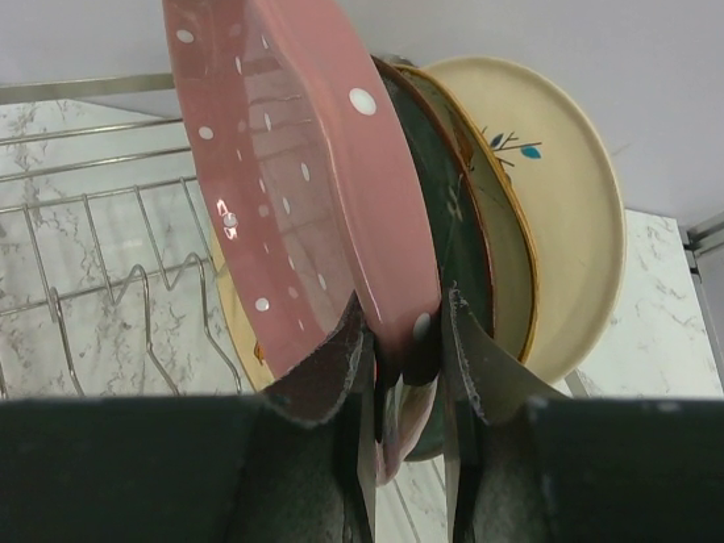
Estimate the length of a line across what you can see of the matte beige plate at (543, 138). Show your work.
Real size ≈ 15.9 cm
Opposite edges: (499, 60), (595, 342)
Size in pixels = √((595 − 499)² + (342 − 60)²) = 298 px
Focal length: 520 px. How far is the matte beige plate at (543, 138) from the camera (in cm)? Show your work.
Depth = focal length × real size / size in pixels = 520 × 15.9 / 298 = 27.7 cm
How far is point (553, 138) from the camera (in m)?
0.269
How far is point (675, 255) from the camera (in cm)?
56.4
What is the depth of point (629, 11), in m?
0.318
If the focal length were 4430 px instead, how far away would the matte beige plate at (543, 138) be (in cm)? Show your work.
Depth = focal length × real size / size in pixels = 4430 × 15.9 / 298 = 236.4 cm
